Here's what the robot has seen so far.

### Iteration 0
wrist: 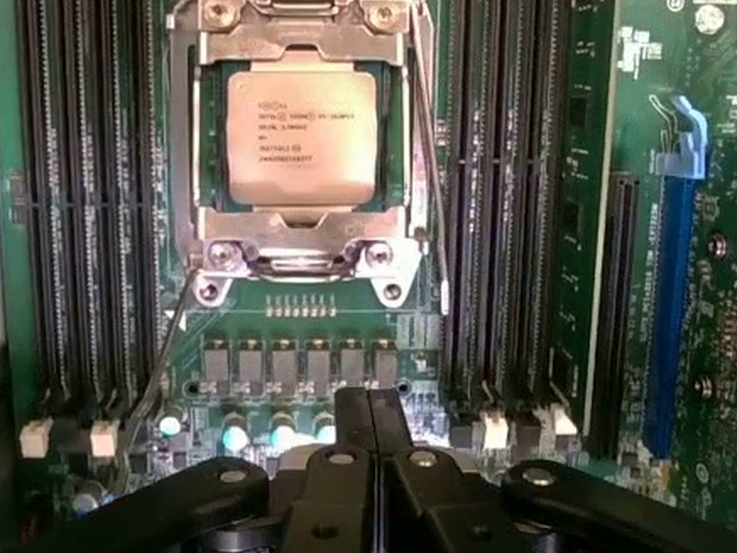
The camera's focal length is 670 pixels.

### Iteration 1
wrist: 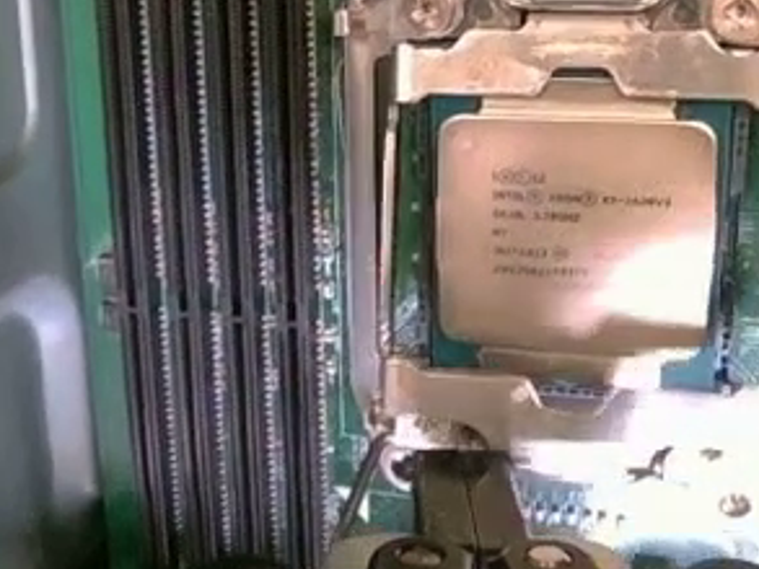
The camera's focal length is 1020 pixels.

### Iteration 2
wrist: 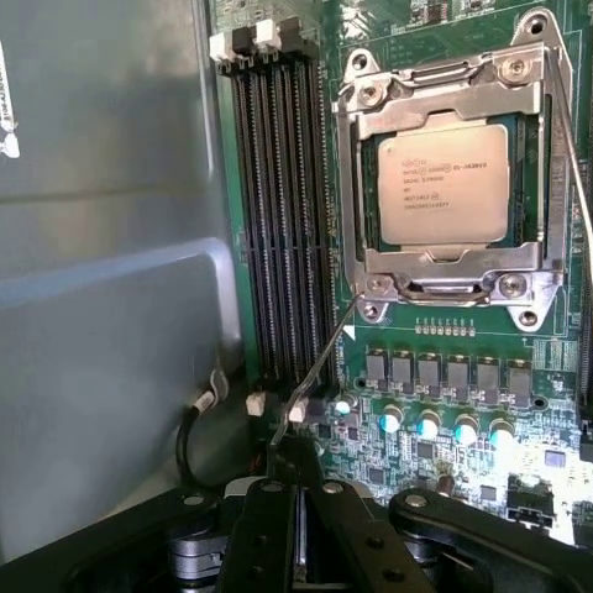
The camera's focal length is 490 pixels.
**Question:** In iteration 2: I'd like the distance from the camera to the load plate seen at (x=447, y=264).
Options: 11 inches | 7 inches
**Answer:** 7 inches

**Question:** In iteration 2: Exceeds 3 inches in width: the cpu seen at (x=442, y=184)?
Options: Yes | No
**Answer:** No

